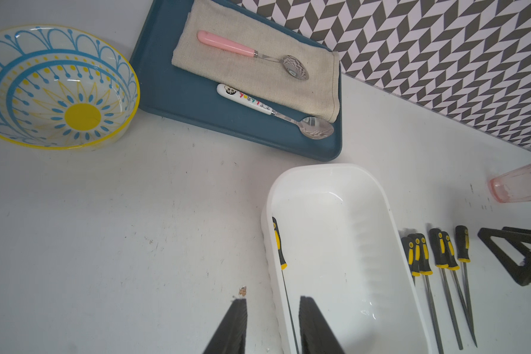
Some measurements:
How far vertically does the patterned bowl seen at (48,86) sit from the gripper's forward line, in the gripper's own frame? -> 3 inches up.
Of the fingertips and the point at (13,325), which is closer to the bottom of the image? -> The point at (13,325).
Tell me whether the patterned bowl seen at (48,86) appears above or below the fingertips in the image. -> Above.
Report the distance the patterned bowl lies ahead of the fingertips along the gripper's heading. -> 7 inches.
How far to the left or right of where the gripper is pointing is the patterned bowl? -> 9 inches to the left.
